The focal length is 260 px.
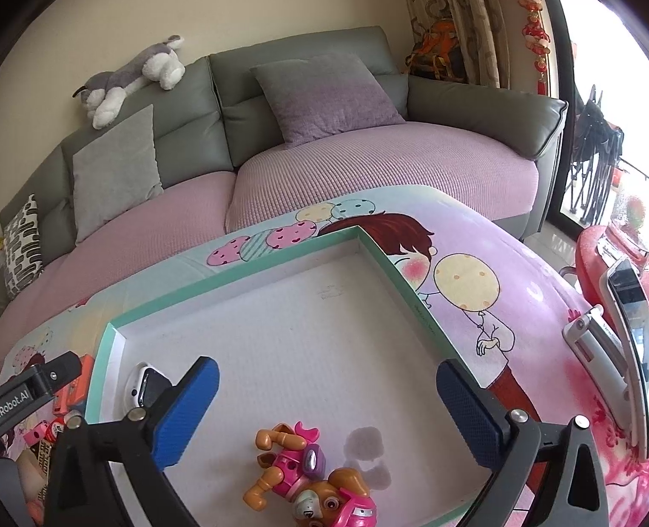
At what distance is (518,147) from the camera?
0.519m

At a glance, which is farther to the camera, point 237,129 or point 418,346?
point 237,129

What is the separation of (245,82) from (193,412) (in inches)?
41.18

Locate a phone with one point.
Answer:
(631, 348)

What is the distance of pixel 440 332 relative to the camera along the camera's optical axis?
0.472 ft

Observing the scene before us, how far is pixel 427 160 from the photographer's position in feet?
1.557

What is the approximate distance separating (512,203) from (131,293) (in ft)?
2.678

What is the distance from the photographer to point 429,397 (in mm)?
137

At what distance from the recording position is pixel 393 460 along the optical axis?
0.113 meters

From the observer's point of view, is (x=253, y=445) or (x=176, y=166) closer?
(x=253, y=445)

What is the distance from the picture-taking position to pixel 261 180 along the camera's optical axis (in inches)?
20.65

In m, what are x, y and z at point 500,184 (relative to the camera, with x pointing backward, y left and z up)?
(-0.494, -0.411, 0.195)

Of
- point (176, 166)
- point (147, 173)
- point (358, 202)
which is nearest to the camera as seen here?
point (358, 202)

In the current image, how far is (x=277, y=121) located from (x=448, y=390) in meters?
0.834

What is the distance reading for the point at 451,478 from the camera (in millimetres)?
95

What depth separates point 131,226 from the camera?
0.532 metres

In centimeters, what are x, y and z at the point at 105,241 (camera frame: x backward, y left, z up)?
(-51.4, 57.9, 7.2)

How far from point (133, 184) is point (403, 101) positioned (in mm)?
1037
